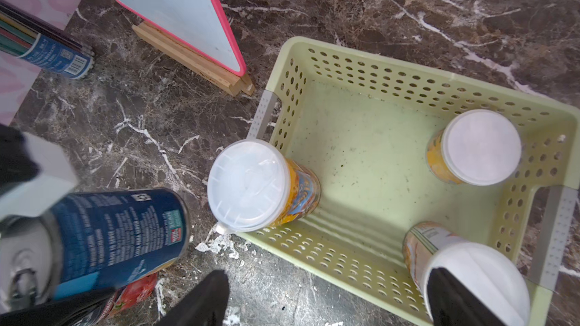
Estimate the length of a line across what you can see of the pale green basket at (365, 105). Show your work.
Physical span ≈ 21.0 cm
Opposite edges: (376, 304), (438, 70)
Span in pixels = sqrt((438 - 376)^2 + (304 - 70)^2) = 242 px
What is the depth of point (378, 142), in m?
0.305
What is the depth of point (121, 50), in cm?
40.9
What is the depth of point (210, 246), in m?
0.328
